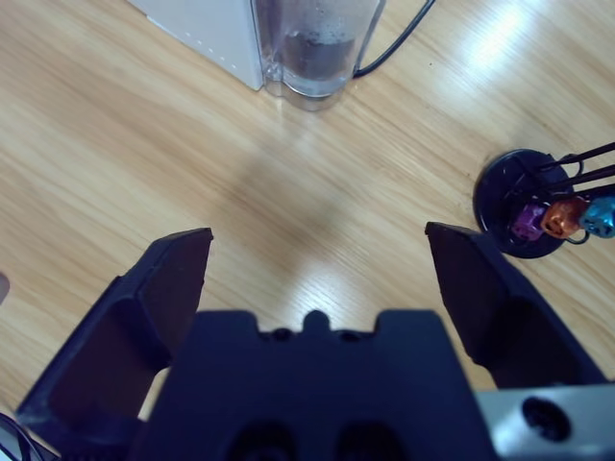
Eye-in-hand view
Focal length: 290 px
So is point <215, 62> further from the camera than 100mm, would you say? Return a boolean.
true
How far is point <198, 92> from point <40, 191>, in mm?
Roughly 167mm.
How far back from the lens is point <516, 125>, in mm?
296mm, roughly.
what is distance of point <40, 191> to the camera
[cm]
25.1cm or so.
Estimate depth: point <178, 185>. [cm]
I'd estimate 26.2cm.
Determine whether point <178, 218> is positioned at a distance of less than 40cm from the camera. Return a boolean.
true
